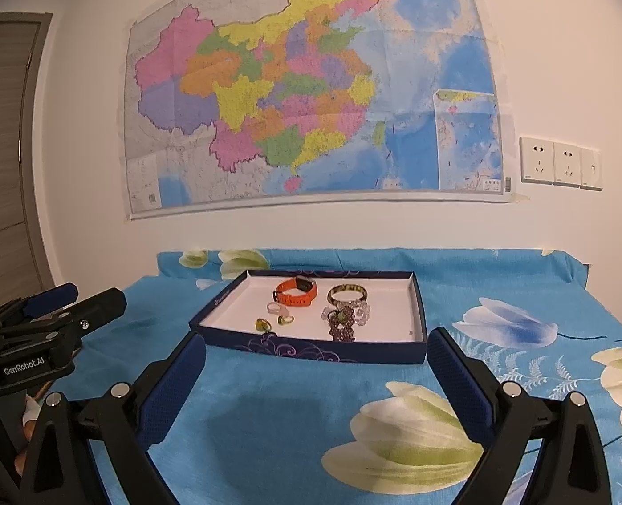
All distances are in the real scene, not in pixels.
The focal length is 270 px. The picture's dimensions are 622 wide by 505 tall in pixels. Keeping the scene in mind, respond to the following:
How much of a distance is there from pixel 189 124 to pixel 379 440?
0.659 metres

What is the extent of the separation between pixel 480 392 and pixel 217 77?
64.6 cm

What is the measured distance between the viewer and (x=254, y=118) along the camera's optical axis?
49.2 cm

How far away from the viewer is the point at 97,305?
0.120 meters

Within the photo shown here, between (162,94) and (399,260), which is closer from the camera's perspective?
(399,260)

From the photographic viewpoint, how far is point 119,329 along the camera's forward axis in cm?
35.8

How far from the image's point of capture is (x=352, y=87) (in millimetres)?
428

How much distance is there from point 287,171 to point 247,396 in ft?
1.326

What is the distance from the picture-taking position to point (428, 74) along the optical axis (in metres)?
0.386

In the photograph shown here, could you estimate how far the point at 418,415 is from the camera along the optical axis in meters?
0.198

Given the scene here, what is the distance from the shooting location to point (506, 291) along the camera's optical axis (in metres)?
0.374

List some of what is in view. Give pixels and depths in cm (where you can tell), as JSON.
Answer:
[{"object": "orange smartwatch", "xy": [298, 292]}, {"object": "green bangle", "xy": [347, 292]}, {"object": "purple bead bracelet", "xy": [343, 321]}, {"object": "dark blue shallow box", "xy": [313, 352], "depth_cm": 29.0}]

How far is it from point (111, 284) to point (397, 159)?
97.0 centimetres

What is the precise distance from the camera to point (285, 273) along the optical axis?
1.569 ft

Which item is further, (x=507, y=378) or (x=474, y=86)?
(x=474, y=86)

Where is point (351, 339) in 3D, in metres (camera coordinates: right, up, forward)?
(0.049, -0.107, 0.320)

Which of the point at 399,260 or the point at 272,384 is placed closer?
the point at 272,384

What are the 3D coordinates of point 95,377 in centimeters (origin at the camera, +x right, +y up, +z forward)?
(-28.4, -16.2, 24.5)
